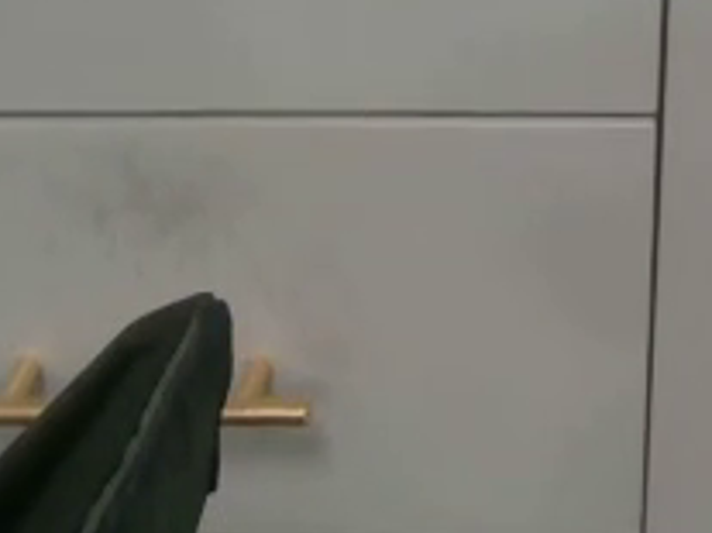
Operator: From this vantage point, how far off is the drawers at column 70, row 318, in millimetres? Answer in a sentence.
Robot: The drawers at column 70, row 318 has a depth from the camera of 445 mm.
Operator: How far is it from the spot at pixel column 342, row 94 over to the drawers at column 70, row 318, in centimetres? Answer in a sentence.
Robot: The direct distance between the spot at pixel column 342, row 94 and the drawers at column 70, row 318 works out to 15.2 cm.
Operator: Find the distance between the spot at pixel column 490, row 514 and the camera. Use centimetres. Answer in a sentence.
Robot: From where the picture was taken, the spot at pixel column 490, row 514 is about 48.2 cm away.
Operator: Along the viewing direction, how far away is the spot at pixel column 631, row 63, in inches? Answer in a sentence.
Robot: Looking through the camera, the spot at pixel column 631, row 63 is about 13.1 in away.
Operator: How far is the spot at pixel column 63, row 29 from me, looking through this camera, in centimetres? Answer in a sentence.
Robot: From where the picture was taken, the spot at pixel column 63, row 29 is about 36.3 cm away.
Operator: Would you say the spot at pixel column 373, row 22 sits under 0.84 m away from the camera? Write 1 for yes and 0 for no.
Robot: 1
